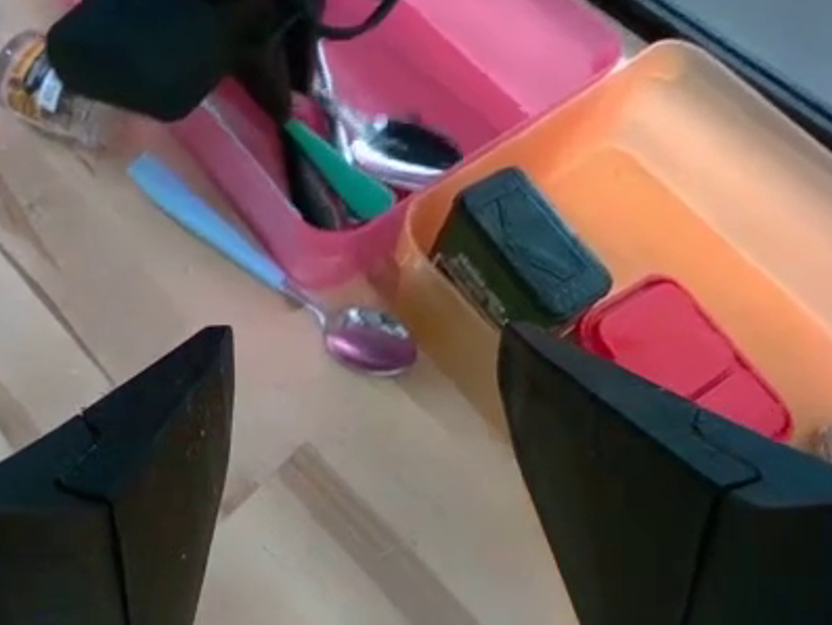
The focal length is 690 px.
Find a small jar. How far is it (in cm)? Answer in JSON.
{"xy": [66, 116], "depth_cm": 31.3}
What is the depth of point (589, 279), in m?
0.230
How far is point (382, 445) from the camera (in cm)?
28.0
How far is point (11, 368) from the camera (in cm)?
28.1
